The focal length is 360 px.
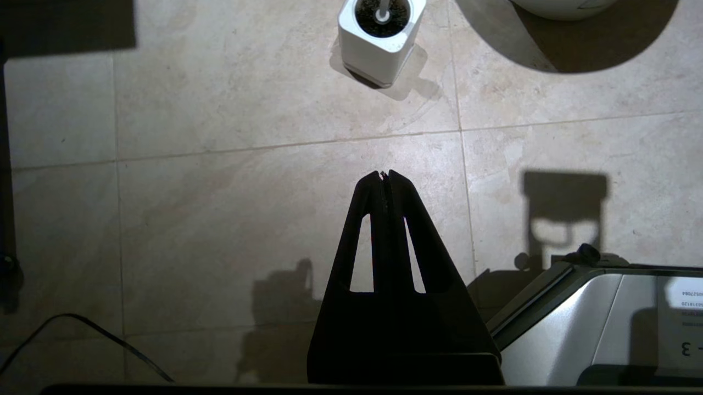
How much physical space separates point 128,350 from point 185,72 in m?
0.500

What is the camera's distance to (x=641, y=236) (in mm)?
598

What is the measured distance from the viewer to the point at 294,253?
24.01 inches

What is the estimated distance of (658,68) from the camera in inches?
24.35

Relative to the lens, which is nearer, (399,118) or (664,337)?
(664,337)

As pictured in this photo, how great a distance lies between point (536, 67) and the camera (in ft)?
2.046

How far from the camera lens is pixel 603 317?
1.139 ft

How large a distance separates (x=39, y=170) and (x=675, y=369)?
948 millimetres

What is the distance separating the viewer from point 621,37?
2.047 ft

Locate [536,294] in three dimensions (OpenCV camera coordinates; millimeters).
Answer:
(198, 102, 379)

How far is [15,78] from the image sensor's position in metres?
0.645

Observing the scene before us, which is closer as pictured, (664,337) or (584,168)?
(664,337)

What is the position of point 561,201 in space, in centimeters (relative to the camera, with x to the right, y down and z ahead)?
(35.7, 0.4, 60.6)

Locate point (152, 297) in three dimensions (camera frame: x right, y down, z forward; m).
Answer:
(-0.347, 0.170, 0.612)

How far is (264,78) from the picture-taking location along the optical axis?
63.2 centimetres

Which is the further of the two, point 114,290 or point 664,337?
point 114,290

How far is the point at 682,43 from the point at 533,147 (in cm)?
32.3

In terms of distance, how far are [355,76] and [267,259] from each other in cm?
35.5

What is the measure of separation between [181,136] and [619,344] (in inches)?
26.83

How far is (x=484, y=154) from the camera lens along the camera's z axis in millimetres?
615

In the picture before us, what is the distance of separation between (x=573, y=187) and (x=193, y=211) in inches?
25.92
